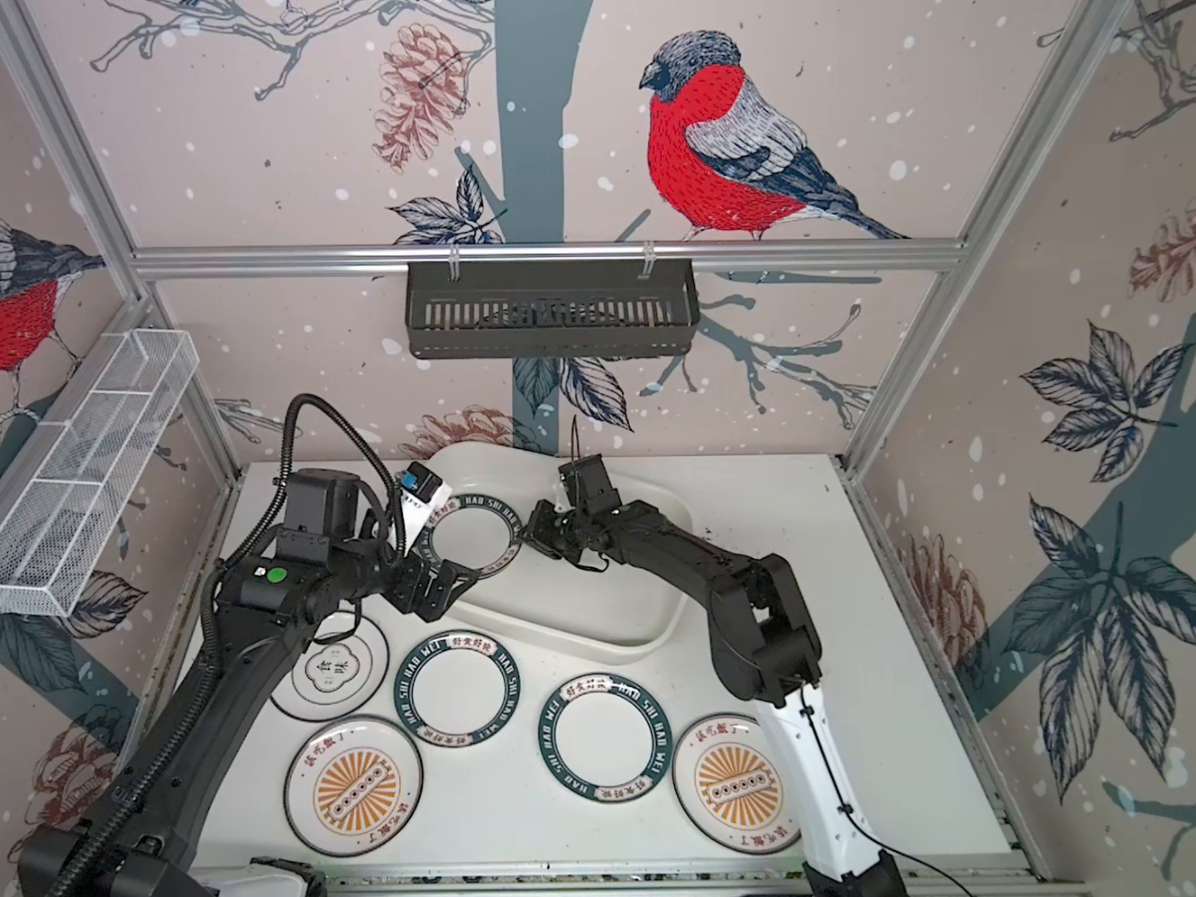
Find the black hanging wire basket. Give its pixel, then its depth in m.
(526, 306), 1.082 m
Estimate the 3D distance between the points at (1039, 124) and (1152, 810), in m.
0.796
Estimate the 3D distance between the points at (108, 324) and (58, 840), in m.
0.764
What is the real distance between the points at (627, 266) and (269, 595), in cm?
69.8
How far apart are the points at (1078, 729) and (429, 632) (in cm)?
83.0
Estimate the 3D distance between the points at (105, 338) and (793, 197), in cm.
97.1
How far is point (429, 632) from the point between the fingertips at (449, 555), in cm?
26.9
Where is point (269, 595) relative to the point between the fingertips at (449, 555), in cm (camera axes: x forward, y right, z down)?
-24.5, -12.3, 1.9
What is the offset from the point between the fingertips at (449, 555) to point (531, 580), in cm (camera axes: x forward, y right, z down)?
25.8, 10.6, 5.2
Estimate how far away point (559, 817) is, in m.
0.834
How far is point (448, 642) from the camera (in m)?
0.982
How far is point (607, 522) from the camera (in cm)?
83.6
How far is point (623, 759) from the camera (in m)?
0.874
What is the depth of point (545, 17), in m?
0.763
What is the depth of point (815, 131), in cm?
84.2
